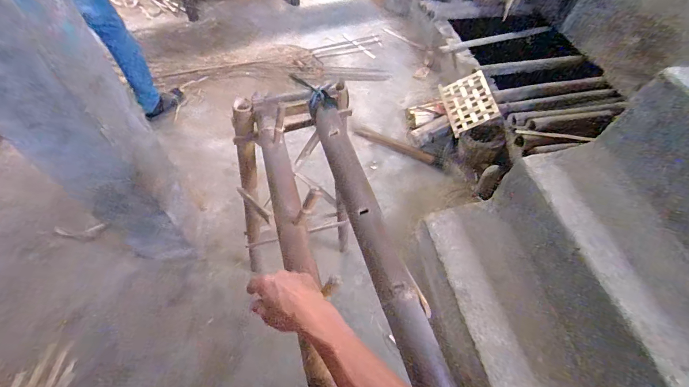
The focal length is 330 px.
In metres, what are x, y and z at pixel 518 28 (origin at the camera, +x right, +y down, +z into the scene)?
(1.006, -0.953, 1.917)

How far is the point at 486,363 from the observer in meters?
1.029

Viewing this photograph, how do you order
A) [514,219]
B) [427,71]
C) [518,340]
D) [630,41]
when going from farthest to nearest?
1. [427,71]
2. [630,41]
3. [514,219]
4. [518,340]

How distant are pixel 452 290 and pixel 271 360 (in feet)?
2.189

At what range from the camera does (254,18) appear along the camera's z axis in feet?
8.002

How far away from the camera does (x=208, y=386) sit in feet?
3.690

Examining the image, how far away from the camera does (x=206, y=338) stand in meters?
1.218

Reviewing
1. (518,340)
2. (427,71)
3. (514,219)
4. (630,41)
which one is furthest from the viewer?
(427,71)

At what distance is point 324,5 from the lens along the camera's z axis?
2.454 m

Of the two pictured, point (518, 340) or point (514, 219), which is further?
point (514, 219)

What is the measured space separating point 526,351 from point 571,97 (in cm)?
126.8

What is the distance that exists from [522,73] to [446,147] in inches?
22.29

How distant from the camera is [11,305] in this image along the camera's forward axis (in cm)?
127.2

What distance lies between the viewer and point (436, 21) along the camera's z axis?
6.546 feet

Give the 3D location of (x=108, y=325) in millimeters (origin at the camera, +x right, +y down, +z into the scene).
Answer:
(-887, 495, 1250)

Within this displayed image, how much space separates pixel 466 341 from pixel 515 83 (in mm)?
1304

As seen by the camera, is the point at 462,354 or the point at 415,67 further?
the point at 415,67

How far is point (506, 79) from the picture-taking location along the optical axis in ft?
5.709

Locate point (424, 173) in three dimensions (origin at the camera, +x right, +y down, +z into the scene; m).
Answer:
(0.417, -0.104, 1.738)

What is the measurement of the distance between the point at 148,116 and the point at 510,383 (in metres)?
1.902

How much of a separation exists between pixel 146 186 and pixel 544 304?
1.303 m

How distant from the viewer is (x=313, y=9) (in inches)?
96.29

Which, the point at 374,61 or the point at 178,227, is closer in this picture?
the point at 178,227
